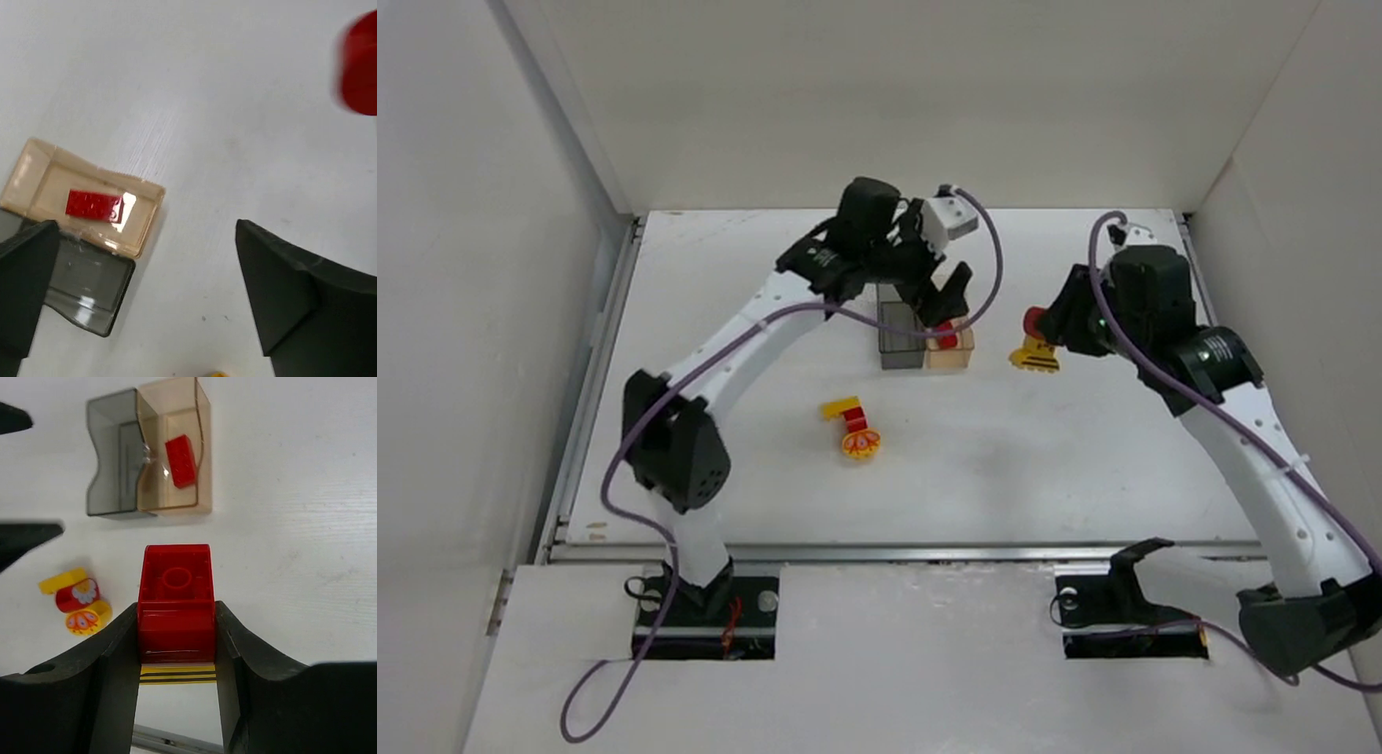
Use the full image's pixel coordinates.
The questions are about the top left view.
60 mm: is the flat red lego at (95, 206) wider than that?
no

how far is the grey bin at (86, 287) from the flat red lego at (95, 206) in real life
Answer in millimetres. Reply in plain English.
They're about 98 mm apart.

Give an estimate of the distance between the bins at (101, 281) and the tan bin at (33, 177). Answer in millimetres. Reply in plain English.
Straight line: 148 mm.

